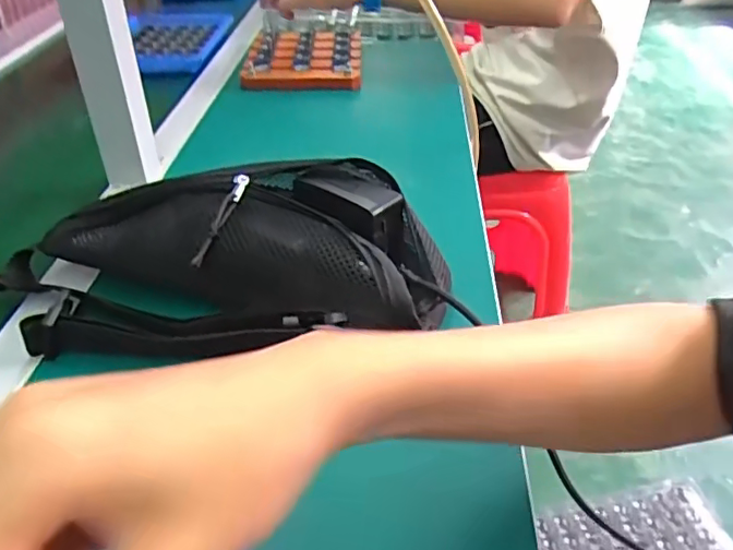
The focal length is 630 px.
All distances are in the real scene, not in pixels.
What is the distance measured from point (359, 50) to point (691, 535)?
780 millimetres

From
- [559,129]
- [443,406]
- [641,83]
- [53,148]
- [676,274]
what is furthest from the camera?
[641,83]

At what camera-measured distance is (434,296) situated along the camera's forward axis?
16.53 inches

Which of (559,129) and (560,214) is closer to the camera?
(559,129)

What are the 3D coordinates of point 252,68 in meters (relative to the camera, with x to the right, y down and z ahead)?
(-0.139, -0.252, 0.773)

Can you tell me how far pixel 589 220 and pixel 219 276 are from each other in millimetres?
1420

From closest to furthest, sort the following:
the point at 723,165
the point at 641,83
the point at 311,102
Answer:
the point at 311,102 → the point at 723,165 → the point at 641,83

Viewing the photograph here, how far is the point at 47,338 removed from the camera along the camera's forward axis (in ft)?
1.279

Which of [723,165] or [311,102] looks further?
[723,165]

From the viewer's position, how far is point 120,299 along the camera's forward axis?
44.6 centimetres

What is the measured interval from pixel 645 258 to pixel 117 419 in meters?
1.575

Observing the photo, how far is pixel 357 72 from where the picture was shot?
772 mm

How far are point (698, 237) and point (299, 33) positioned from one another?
1248 mm

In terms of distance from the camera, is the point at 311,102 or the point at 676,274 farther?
the point at 676,274

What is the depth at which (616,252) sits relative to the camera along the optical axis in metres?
1.576

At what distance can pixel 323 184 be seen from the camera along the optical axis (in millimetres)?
437

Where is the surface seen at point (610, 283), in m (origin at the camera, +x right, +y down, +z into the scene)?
(0.598, 0.020, 1.555)

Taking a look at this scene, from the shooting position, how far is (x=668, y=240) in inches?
63.88

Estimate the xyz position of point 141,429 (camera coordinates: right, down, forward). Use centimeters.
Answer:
(-6.1, 4.2, 17.3)

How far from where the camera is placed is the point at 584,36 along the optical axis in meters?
0.825

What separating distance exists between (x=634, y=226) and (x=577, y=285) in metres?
0.256

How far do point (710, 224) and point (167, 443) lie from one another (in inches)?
71.50

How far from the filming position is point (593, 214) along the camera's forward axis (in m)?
1.707
